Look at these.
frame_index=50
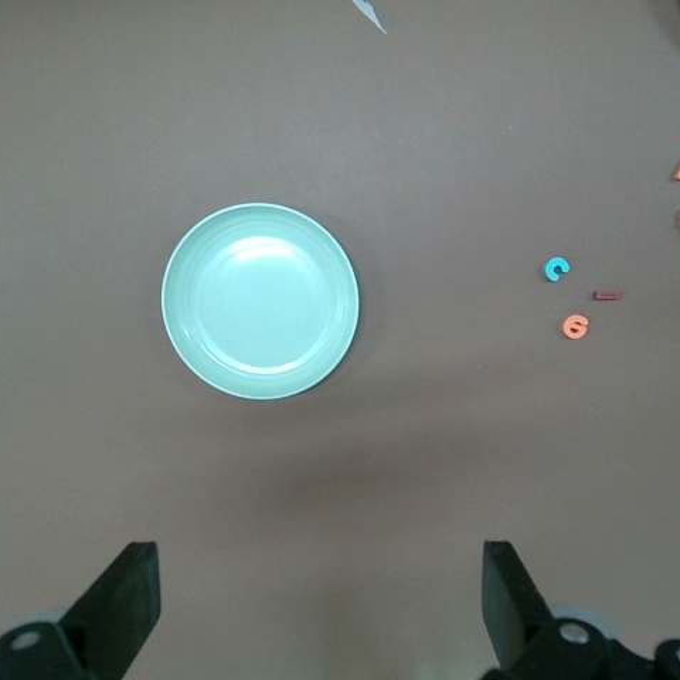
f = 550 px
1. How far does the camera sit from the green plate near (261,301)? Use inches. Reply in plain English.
The green plate near (261,301) lies at roughly 22.3in from the camera.
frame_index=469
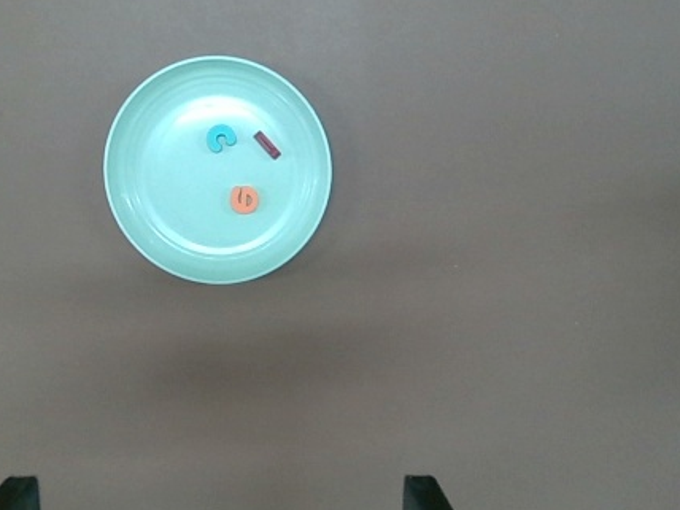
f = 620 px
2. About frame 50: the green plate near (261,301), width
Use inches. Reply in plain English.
The physical width of the green plate near (261,301) comes out to 7.8in.
